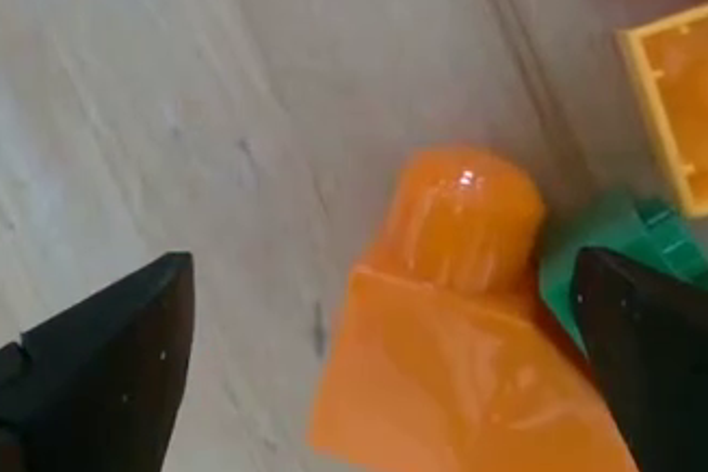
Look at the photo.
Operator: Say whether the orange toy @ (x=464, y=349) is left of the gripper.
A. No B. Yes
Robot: A
